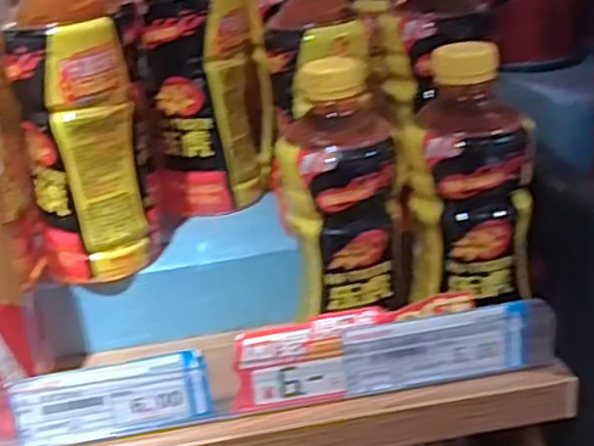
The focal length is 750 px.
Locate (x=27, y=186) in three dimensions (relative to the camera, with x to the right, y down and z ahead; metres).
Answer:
(-0.165, -0.022, 0.445)

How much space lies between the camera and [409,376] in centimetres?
41.2

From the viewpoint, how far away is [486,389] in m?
0.419

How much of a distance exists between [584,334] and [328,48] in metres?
0.213

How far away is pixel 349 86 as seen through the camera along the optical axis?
38.0cm

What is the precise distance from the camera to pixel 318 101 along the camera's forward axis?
38.5 centimetres

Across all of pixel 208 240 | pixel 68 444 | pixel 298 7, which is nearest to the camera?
pixel 68 444

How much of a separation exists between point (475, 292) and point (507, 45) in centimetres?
19.8

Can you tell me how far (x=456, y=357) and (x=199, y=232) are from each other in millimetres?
182

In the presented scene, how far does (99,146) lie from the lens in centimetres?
41.4

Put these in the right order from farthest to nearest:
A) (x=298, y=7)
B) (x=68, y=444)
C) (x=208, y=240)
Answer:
(x=208, y=240) > (x=298, y=7) > (x=68, y=444)

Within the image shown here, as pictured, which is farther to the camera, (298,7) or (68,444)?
(298,7)

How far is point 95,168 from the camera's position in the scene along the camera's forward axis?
1.396 feet

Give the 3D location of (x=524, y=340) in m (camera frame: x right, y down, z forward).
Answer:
(0.119, 0.061, 0.415)

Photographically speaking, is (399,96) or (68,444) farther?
(399,96)

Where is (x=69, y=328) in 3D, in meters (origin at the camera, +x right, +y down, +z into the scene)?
(-0.140, 0.064, 0.455)

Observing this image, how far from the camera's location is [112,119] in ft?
1.379

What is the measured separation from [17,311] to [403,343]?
202mm

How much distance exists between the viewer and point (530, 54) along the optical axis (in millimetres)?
511

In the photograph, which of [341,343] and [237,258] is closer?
[341,343]

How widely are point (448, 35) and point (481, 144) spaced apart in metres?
0.073

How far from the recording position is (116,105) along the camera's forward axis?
415 mm

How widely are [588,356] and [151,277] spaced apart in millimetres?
254
